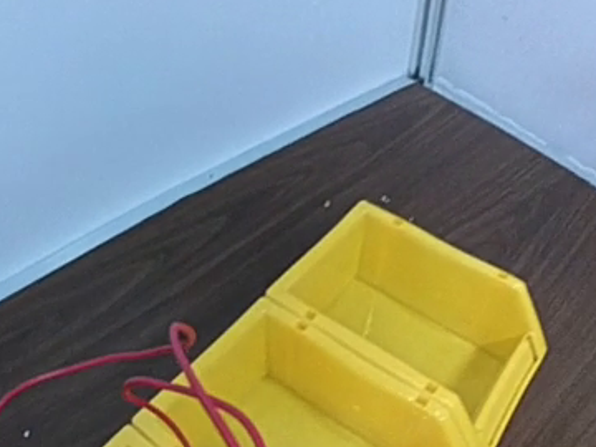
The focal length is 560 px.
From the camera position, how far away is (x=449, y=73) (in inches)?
29.50

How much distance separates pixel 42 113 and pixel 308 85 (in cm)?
31.7

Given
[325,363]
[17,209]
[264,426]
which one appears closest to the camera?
[325,363]

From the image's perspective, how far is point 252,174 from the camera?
573 millimetres

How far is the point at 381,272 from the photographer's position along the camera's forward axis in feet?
1.468

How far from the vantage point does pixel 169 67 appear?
0.485 m

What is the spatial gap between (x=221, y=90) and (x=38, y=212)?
0.214 meters

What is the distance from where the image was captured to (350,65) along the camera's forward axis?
2.177ft

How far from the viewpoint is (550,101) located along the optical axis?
64.6 centimetres

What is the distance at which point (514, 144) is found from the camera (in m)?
0.632

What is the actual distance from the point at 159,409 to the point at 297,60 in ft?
1.380

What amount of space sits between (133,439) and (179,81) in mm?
335

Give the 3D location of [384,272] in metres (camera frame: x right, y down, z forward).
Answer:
(0.070, 0.039, 0.446)

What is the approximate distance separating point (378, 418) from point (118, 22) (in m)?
0.362

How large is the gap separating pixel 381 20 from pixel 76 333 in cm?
50.5

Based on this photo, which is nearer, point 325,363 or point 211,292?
point 325,363

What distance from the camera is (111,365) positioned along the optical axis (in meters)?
0.403

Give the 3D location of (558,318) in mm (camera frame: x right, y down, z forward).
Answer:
(230, 81, 449)

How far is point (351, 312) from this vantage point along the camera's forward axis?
1.459ft

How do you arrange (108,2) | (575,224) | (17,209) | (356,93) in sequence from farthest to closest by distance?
(356,93) > (575,224) > (17,209) > (108,2)

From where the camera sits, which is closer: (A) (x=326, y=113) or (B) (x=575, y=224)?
(B) (x=575, y=224)

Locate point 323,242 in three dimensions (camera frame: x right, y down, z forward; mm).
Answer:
(18, 14, 397)
